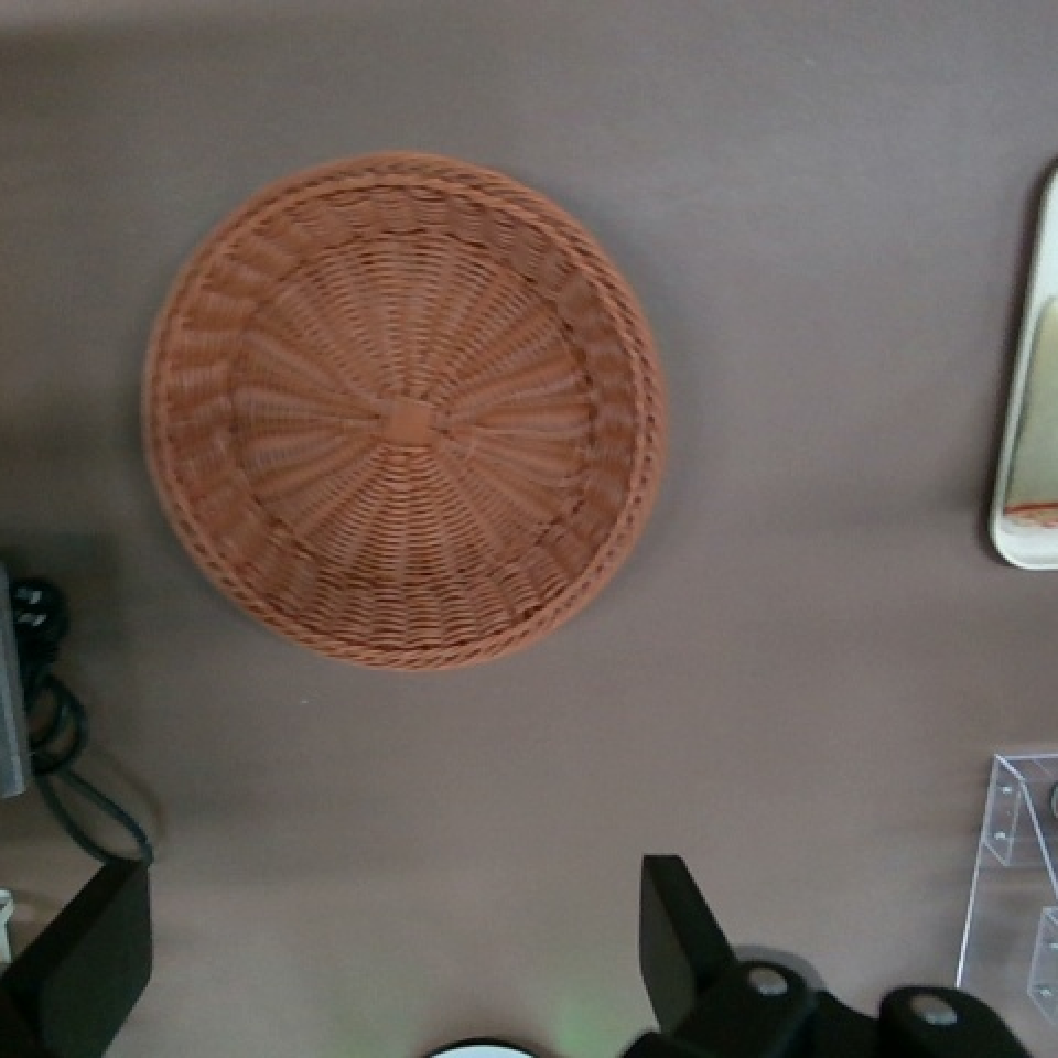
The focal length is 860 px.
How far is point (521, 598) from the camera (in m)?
0.537
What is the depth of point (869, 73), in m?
0.486
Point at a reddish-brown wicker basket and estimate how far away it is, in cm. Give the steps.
Position in the image: (406, 386)
Edge pixels: (219, 227), (589, 596)
Span in pixels = sqrt((589 - 219)^2 + (596 - 227)^2) = 523 px
Physical span: about 29.1 cm
Distance = focal length * physical span / span in pixels = 860 * 29.1 / 523 = 47.9 cm
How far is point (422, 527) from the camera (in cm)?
54.7
